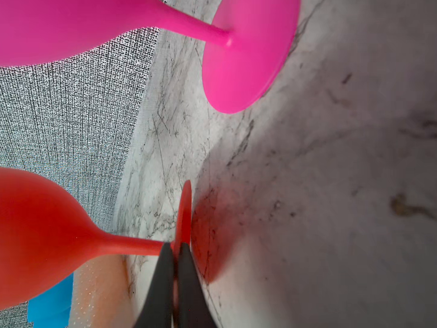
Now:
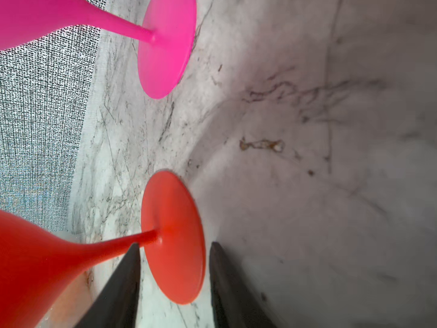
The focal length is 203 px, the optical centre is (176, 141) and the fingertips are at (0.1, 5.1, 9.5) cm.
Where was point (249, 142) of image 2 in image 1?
[417, 206]
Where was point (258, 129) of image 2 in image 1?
out of view
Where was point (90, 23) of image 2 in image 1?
[158, 24]
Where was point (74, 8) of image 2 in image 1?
[146, 7]
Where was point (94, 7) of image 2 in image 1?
[165, 6]
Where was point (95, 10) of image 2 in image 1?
[165, 9]
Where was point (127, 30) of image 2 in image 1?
[196, 31]
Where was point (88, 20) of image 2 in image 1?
[156, 21]
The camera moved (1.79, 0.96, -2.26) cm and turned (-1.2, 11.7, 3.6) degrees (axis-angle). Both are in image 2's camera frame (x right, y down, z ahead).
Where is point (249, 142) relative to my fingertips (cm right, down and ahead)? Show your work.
In image 1: (417, 206)
Lens distortion: small
With the camera's turn undone = (417, 206) rotated by (1.2, -11.7, -3.6) degrees = (337, 179)
Shift in x = 337 - 249 = 88 px
Pixels from centre = 337 - 176 = 161 px
Depth = (focal length * move right - pixels from centre * move ahead) / shift = (203 * 1.79 - 161 * (-2.26)) / 88 = (363.37 - (-363.86)) / 88 = 727.23 / 88 = 8.3 cm
Right of the camera = (x - centre x) * depth / focal length = (249 - 176) * 8.3 / 203 = 3.0 cm
Down from the camera = (y - centre y) * depth / focal length = (142 - 141) * 8.3 / 203 = 0.0 cm
Offset = (right, down, depth) - fingertips = (3.0, 0.0, 8.3) - (0.1, 5.1, 9.5) = (2.9, -5.1, -1.2) cm
Between the fingers? no
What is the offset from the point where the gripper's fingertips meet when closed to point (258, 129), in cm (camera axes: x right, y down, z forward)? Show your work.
In image 1: out of view, so can't triangulate
Estimated depth: about 7.9 cm
Right of the camera = (x - centre x) * depth / focal length = (258 - 176) * 7.9 / 203 = 3.2 cm
Down from the camera = (y - centre y) * depth / focal length = (129 - 141) * 7.9 / 203 = -0.5 cm
Offset = (right, down, depth) - fingertips = (3.2, -0.5, 7.9) - (0.1, 5.1, 9.5) = (3.1, -5.6, -1.6) cm
Between the fingers? no
